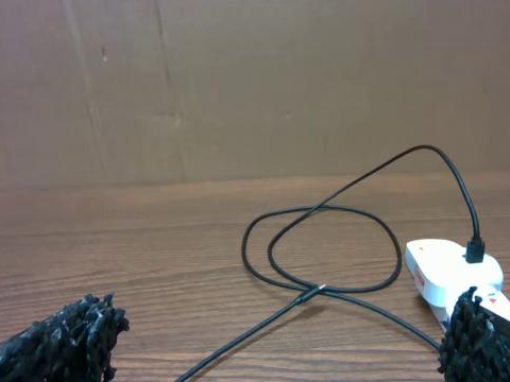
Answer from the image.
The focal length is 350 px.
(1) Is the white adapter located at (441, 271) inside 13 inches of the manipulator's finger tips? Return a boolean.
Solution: True
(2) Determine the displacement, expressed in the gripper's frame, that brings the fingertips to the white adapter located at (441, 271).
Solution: Right by 5.4 inches, down by 4.7 inches and forward by 6.8 inches
